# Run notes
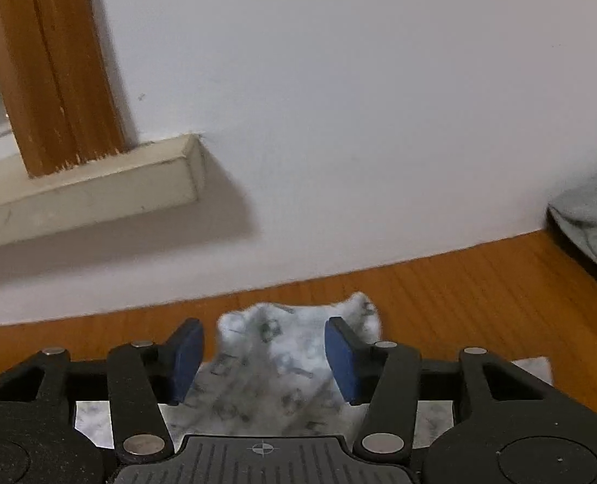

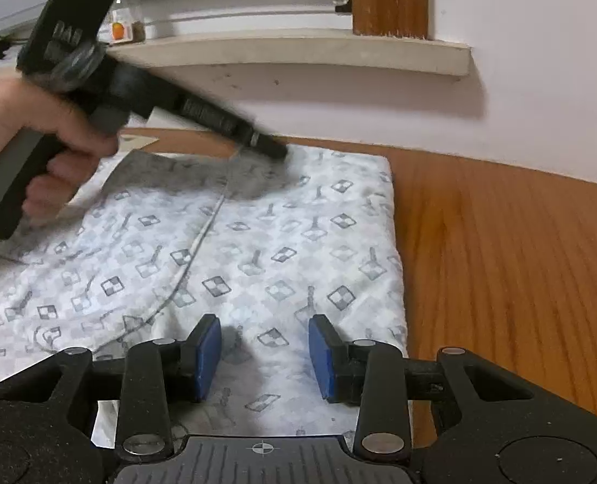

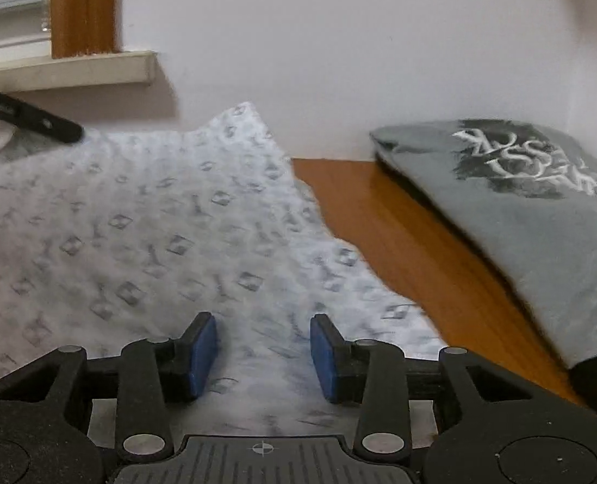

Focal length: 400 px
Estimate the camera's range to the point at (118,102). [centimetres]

It's 37.0 cm away.

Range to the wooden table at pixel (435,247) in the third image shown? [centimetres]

Somewhere near 26.5 cm.

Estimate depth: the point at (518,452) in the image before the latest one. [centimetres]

Close to 5.3 cm.

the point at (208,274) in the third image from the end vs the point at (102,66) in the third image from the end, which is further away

The point at (208,274) in the third image from the end is more distant.

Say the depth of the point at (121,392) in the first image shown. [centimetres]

The camera is 7.4 cm from the point at (121,392) in the first image shown.

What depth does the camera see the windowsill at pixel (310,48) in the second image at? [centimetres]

Around 37.2 cm.

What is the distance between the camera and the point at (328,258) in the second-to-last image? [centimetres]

It's roughly 19.0 cm from the lens.

